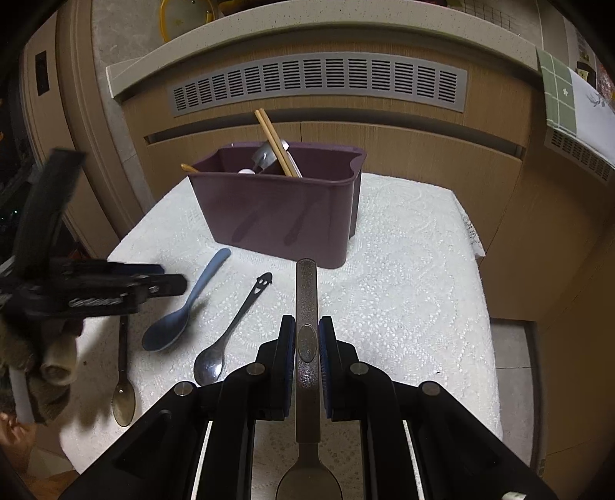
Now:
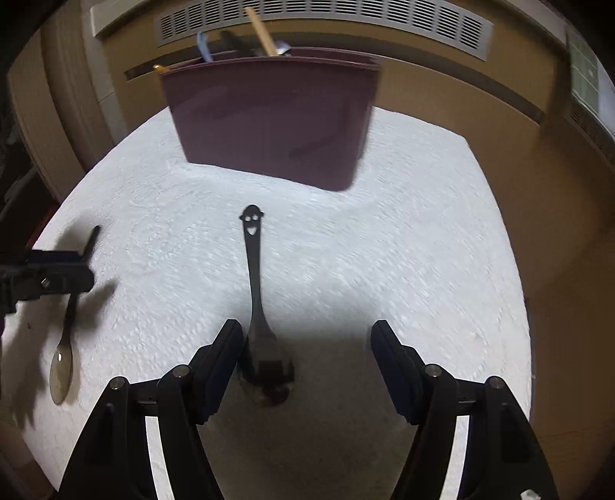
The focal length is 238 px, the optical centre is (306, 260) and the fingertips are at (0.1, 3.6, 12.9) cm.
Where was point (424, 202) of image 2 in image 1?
[402, 270]
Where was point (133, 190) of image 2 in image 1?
[172, 263]
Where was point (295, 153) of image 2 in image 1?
[299, 244]
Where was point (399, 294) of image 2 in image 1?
[374, 346]
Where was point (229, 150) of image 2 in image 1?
[247, 235]
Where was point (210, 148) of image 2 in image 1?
[234, 235]
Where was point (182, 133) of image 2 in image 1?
[208, 218]
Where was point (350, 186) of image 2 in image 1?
[343, 263]
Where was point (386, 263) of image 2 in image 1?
[366, 324]
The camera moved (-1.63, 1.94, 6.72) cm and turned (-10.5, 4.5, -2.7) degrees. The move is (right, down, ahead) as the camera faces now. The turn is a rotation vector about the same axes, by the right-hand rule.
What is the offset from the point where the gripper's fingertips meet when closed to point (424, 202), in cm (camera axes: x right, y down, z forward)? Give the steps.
Match in image 1: (402, 270)
Lens distortion: too large to triangulate
Estimated depth ≈ 18.3 cm
Right of the camera ≈ 10.3 cm
Down from the camera ≈ -5.0 cm
Offset = (right, down, depth) − fingertips = (10.3, -5.0, 18.3) − (0.1, 3.6, 12.9) = (10.2, -8.6, 5.4) cm
Between the fingers? no
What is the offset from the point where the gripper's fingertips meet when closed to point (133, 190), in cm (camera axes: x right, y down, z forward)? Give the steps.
Match in image 1: (172, 263)
Lens distortion: too large to triangulate
Estimated depth ≈ 19.3 cm
Right of the camera ≈ -18.1 cm
Down from the camera ≈ -7.4 cm
Offset = (right, down, depth) − fingertips = (-18.1, -7.4, 19.3) − (0.1, 3.6, 12.9) = (-18.2, -11.0, 6.4) cm
Between the fingers? no
